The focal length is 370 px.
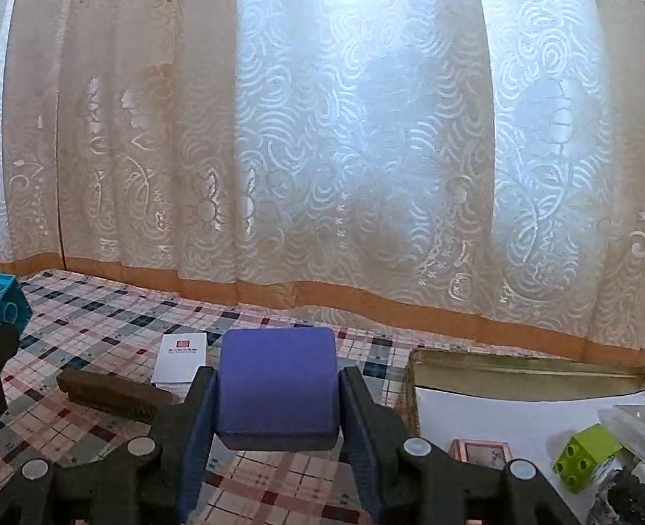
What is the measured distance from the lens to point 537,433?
9.19 inches

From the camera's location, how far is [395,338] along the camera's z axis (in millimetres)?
387

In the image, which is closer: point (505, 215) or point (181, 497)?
point (181, 497)

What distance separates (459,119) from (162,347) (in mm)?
338

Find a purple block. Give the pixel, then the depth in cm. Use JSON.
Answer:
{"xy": [278, 387], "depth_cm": 10.8}

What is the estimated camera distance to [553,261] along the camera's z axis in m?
0.339

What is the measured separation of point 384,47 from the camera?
13.21 inches

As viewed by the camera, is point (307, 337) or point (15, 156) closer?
point (307, 337)

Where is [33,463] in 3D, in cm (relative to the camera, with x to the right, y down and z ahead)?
(-6.2, 4.4, 5.2)

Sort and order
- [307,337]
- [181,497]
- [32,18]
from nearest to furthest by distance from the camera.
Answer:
[181,497] → [307,337] → [32,18]

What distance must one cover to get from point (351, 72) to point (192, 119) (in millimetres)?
182

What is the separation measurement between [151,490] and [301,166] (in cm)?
35.7

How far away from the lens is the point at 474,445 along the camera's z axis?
200 mm

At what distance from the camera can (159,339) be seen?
1.104ft

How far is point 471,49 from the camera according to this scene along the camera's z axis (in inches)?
11.30

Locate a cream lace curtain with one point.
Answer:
(332, 111)

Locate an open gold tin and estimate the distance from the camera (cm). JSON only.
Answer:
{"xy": [534, 369], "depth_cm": 26.8}

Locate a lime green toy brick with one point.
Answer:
[584,459]

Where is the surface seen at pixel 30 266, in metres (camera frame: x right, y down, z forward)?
(-0.489, 0.001, 0.473)

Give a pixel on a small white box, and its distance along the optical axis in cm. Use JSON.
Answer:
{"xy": [181, 358], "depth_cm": 26.7}

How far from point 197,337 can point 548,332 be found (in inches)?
15.07

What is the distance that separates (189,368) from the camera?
255 mm
